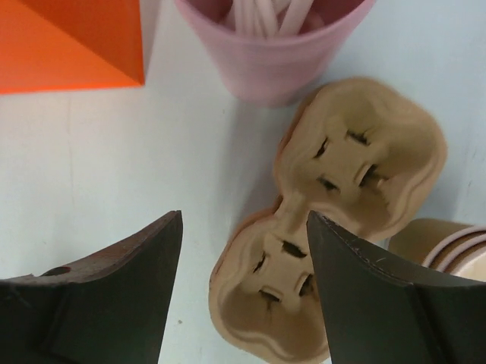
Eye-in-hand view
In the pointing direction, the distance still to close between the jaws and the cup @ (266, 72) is 69mm.
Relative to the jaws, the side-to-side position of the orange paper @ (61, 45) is 109mm left.
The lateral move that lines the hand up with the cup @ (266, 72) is 12mm right.
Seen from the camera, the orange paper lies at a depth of 175mm.
